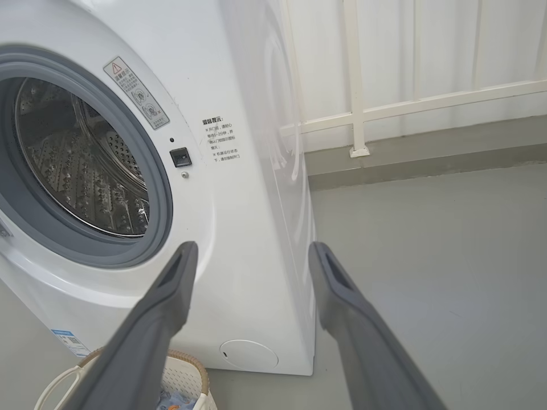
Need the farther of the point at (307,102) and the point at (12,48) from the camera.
The point at (307,102)
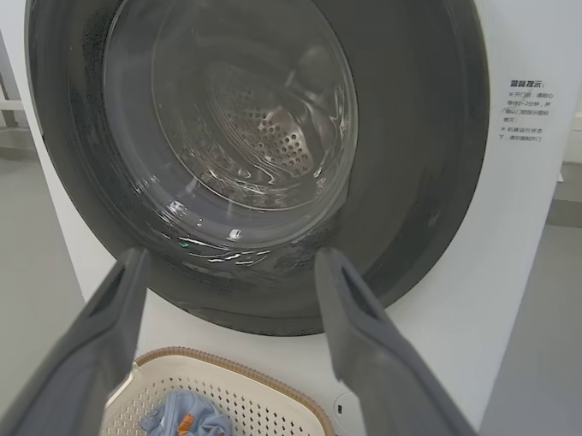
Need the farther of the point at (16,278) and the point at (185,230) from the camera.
The point at (16,278)
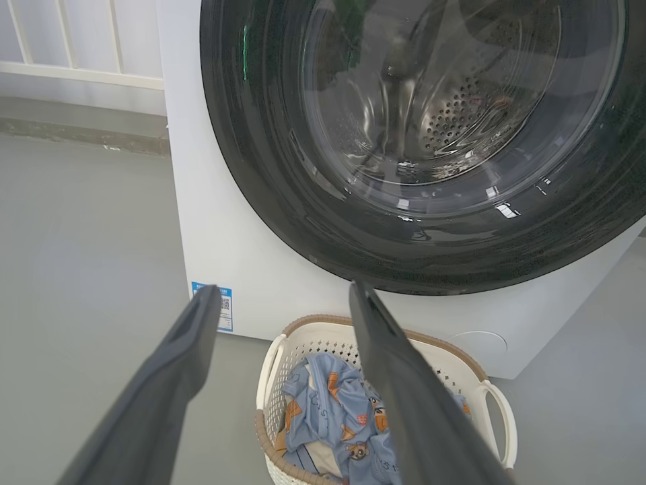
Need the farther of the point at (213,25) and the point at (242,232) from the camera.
The point at (242,232)
